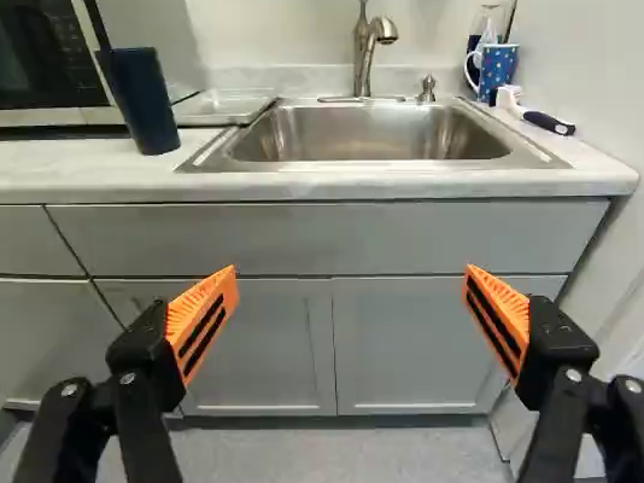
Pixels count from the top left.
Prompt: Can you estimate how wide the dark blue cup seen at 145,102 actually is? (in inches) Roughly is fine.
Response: 3 in

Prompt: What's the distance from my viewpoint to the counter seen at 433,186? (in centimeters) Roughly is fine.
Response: 45 cm

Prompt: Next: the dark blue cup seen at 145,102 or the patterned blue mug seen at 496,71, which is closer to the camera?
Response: the dark blue cup

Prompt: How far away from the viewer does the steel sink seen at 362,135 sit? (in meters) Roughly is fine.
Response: 0.87 m

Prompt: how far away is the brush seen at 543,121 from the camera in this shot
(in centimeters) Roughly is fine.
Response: 62 cm

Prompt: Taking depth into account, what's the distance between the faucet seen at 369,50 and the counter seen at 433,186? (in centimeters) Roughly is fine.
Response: 49 cm

